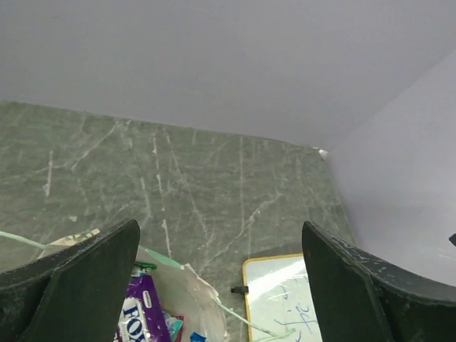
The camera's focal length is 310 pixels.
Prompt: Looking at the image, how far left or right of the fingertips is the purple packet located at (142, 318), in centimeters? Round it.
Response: From here, 12 cm to the left.

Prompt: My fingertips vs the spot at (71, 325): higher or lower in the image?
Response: The fingertips are higher in the image.

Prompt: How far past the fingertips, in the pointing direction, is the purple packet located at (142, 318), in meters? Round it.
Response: 0.05 m in the pointing direction.

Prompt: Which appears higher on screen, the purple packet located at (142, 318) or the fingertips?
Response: In the photo, the fingertips appear higher than the purple packet located at (142, 318).

